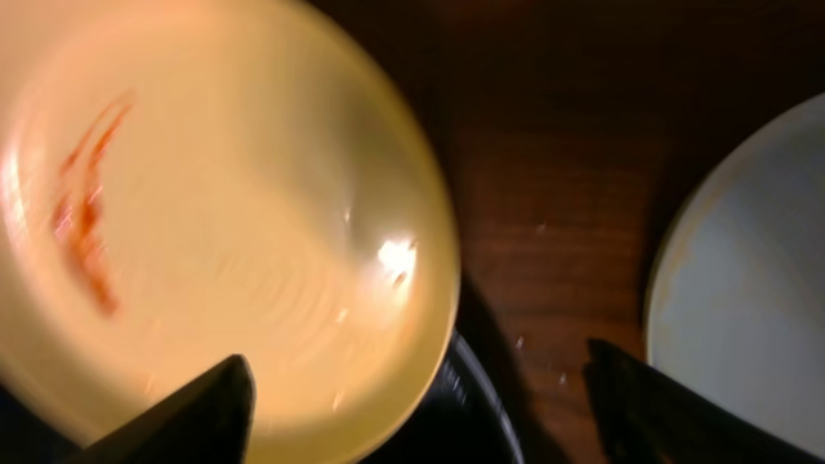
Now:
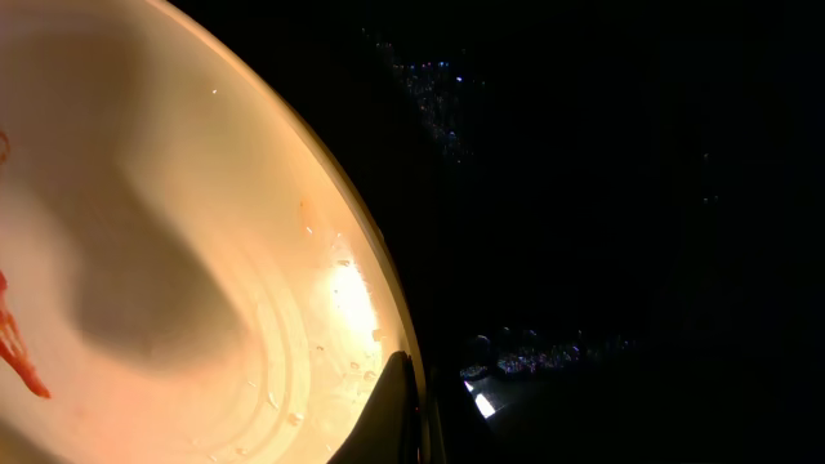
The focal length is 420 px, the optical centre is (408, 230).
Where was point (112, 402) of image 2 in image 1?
out of view
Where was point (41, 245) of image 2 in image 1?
out of view
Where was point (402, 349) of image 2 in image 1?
moved
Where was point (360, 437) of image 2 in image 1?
on the gripper
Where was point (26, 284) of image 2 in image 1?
out of view
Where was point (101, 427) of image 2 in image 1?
out of view
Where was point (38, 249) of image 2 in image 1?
out of view
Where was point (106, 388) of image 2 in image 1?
out of view
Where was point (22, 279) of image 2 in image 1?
out of view
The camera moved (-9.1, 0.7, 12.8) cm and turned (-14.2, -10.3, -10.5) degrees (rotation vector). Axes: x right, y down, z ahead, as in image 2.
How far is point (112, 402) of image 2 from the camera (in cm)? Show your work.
Match in image 1: out of view, so can't triangulate
Depth by eye ≈ 13.1 cm
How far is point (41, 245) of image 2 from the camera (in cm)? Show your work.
Match in image 1: out of view, so can't triangulate
Depth by eye ≈ 12.2 cm
